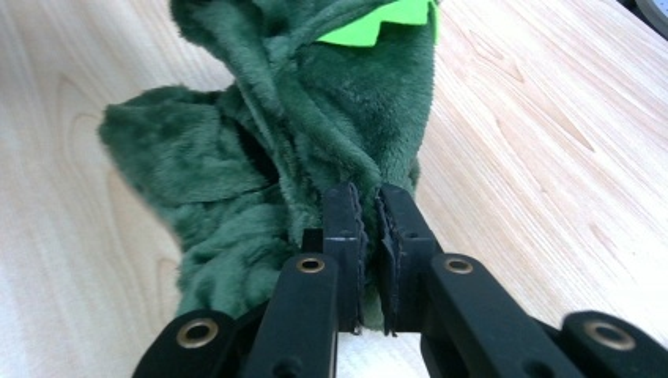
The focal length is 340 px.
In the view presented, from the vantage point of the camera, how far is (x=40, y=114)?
0.609ft

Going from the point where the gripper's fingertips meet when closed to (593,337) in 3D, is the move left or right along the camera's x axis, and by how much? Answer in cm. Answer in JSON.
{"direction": "right", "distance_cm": 3.1}

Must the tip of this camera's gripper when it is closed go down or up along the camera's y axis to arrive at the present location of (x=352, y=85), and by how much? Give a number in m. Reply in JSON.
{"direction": "up", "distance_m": 0.036}

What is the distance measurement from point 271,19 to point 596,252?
0.227m

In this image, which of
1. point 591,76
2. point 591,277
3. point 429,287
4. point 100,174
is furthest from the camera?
point 591,76

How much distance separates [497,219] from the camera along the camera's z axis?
207mm

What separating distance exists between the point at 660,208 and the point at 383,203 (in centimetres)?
25.8

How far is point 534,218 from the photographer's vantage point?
21.3cm

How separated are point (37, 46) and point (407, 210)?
247 mm

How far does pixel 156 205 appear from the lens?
16.2cm

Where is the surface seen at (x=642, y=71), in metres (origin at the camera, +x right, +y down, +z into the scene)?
(0.272, -0.103, 0.300)

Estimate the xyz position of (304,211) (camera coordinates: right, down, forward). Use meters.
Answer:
(-0.009, 0.007, 0.109)

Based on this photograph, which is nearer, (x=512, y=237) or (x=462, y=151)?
(x=512, y=237)

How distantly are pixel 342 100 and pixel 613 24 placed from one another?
14.70 inches

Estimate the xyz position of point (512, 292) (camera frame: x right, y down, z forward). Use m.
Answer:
(0.099, 0.057, 0.188)

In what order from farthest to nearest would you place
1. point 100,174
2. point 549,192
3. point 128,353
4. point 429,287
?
point 549,192 > point 100,174 > point 128,353 > point 429,287

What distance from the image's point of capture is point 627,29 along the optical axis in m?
0.326

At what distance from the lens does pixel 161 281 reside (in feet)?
0.523

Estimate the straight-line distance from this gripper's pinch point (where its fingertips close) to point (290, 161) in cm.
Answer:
2.8

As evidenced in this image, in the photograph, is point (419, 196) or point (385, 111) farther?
point (419, 196)

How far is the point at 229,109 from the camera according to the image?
0.582ft

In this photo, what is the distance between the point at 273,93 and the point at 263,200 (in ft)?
0.237

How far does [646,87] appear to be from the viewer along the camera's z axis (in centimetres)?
29.2

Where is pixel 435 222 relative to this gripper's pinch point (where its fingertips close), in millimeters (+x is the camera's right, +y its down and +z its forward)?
(50, 13, 86)

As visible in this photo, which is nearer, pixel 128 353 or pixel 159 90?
pixel 128 353

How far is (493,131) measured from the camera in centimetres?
23.8

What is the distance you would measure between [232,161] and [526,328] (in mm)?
145
